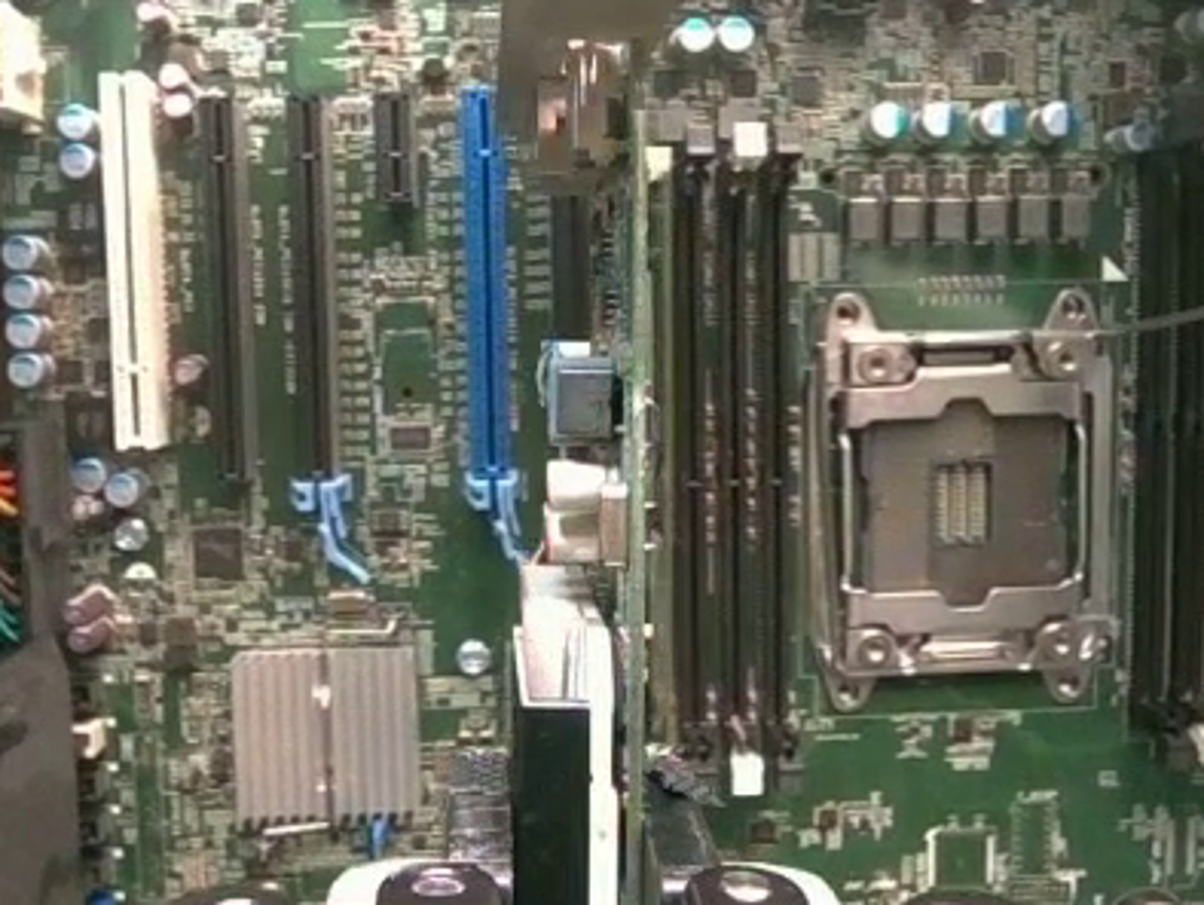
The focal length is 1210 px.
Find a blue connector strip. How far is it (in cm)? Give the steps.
Location: (487, 298)
Endpoints: (486, 86), (494, 530)
Size in the image = sqrt((494 - 486)**2 + (530 - 86)**2) = 444 px
Physical size ~ 10.4 cm
Distance = focal length * physical size / size in the image = 1210 * 10.4 / 444 = 28.3 cm
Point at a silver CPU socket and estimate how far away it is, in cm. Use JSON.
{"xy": [964, 487], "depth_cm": 29.4}
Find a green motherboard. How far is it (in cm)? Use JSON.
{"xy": [383, 129], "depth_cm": 28.3}
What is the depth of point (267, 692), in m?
0.291
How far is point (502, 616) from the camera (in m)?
0.296
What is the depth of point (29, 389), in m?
0.285
